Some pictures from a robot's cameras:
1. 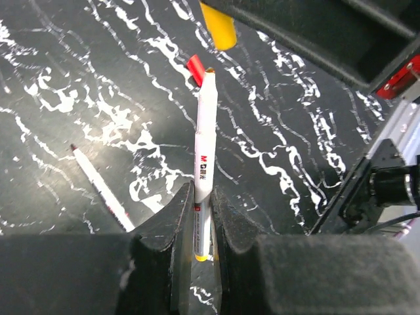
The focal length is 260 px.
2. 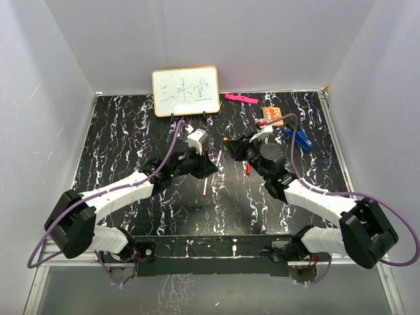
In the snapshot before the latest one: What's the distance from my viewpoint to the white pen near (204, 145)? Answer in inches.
roughly 4.7 inches
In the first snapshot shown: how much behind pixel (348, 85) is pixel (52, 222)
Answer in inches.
roughly 4.7 inches
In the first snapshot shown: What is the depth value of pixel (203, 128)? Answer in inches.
roughly 4.6 inches
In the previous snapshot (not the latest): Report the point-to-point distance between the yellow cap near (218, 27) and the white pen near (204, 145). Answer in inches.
roughly 2.2 inches
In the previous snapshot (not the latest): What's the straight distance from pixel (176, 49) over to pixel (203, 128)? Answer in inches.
roughly 9.0 inches
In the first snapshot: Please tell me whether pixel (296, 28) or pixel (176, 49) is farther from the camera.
pixel (176, 49)
